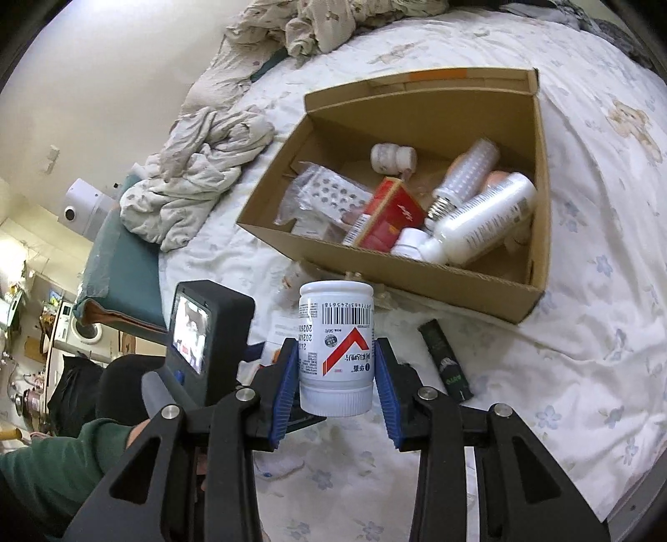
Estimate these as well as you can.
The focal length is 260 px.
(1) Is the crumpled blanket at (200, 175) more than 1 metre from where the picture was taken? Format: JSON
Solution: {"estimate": false}
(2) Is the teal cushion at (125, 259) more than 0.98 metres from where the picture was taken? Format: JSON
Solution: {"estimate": false}
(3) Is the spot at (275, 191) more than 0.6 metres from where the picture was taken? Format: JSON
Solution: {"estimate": false}
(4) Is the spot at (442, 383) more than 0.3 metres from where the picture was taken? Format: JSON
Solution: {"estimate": false}
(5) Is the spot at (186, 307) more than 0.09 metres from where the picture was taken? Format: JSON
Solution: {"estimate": true}
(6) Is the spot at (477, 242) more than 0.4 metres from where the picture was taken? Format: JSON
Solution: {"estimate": false}
